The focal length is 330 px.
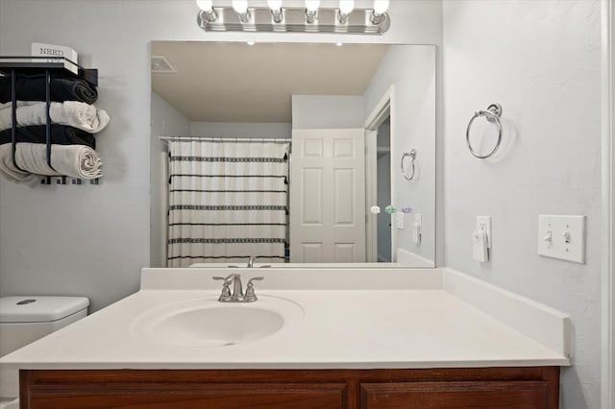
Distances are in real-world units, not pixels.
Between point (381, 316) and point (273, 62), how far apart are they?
1121mm

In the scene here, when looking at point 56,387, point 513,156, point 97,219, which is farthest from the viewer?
point 97,219

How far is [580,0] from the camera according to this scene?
2.45 ft

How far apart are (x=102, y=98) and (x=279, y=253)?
3.27ft

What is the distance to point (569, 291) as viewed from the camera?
2.55ft

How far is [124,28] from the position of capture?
1.41 m

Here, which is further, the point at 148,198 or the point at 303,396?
the point at 148,198

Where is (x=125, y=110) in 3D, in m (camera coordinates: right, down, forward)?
(-0.77, -0.40, 1.42)

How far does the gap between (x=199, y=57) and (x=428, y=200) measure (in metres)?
1.18

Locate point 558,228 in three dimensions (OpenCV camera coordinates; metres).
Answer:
(0.60, 0.06, 0.79)

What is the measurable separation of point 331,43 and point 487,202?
3.00ft

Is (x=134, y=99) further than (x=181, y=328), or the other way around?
(x=134, y=99)

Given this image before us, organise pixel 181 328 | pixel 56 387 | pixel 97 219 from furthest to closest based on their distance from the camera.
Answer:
1. pixel 97 219
2. pixel 181 328
3. pixel 56 387

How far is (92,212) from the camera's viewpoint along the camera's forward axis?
1414 millimetres

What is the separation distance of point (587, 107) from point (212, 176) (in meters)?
1.27

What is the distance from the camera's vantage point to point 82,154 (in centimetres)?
130

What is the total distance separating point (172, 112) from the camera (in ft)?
4.77

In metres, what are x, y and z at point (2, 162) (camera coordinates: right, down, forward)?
(-1.18, -0.16, 1.30)

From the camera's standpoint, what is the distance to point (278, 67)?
1.47m

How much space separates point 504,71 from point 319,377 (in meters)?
1.02

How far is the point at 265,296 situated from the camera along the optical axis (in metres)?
1.33

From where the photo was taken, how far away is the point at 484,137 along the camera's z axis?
1.12m

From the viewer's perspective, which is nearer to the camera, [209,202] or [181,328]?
[181,328]
